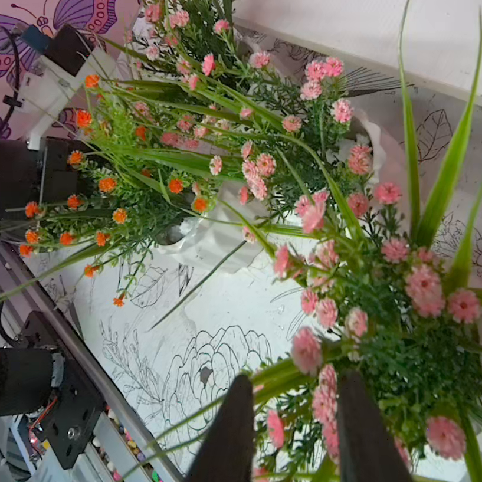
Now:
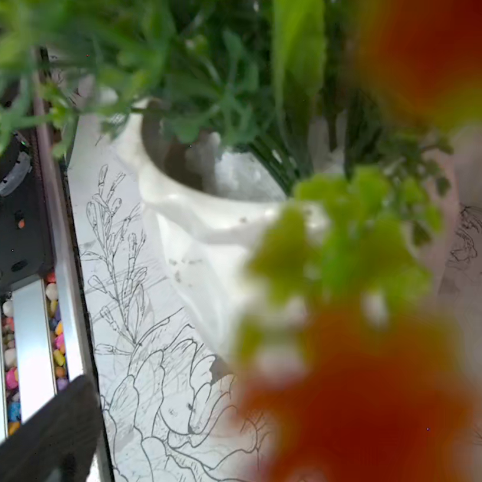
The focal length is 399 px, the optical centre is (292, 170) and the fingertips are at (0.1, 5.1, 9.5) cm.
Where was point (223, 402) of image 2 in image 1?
[214, 391]
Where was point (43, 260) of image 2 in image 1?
[96, 401]
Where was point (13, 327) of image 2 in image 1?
[103, 449]
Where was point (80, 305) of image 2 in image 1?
[127, 408]
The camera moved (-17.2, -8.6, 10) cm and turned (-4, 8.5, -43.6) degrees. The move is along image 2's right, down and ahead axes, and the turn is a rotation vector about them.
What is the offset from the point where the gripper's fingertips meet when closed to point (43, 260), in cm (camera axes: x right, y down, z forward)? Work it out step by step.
Same point in image 1: (96, 401)
Lens distortion: small, but non-square pixels can throw off triangulation
Depth ≈ 28.0 cm
Right of the camera ≈ -17.5 cm
Down from the camera ≈ 5.9 cm
Offset = (right, down, depth) − fingertips = (-17.5, 5.9, 28.0) − (0.1, 5.1, 9.5) = (-17.6, 0.8, 18.5) cm
Would closing now pinch that exact spot? no
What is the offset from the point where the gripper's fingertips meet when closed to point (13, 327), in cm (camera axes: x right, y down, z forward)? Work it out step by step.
Same point in image 1: (103, 449)
Lens distortion: small, but non-square pixels can throw off triangulation
Depth ≈ 27.1 cm
Right of the camera ≈ -19.0 cm
Down from the camera ≈ 10.0 cm
Offset = (right, down, depth) − fingertips = (-19.0, 10.0, 27.1) − (0.1, 5.1, 9.5) = (-19.1, 4.9, 17.6) cm
Would closing now pinch that exact spot? no
